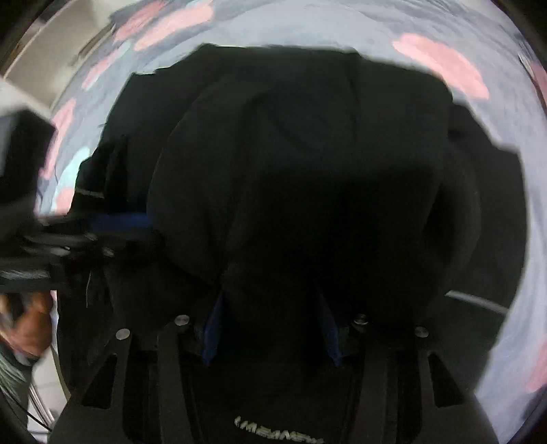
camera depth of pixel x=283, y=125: 12.3 centimeters
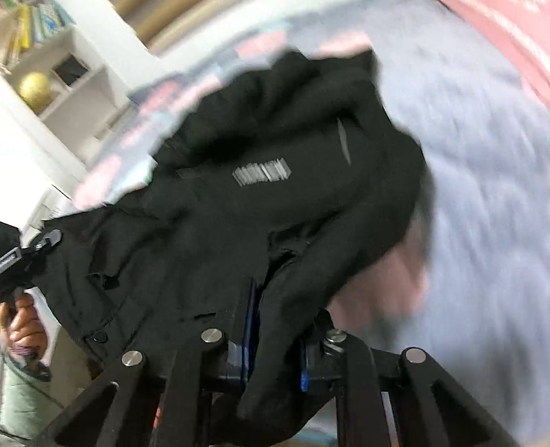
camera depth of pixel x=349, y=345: 7.6 centimeters
